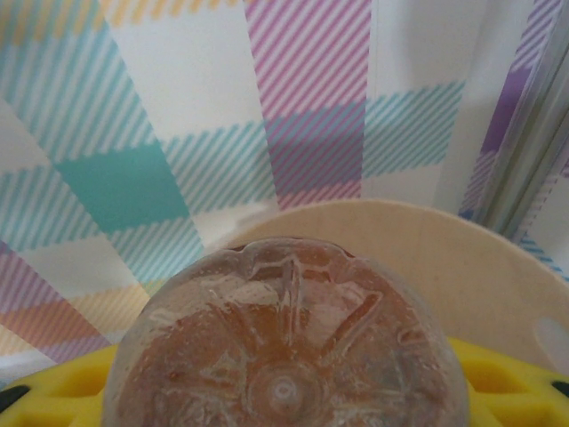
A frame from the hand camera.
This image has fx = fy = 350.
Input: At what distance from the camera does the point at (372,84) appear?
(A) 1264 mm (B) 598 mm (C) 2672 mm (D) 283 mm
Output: D
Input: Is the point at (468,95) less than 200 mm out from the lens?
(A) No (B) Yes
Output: A
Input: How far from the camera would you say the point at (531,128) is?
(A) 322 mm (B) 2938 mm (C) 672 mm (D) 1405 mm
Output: A
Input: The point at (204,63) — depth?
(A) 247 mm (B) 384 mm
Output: A
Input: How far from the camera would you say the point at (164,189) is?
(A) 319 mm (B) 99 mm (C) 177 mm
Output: A
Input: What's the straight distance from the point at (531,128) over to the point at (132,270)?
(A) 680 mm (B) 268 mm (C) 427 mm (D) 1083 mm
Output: C
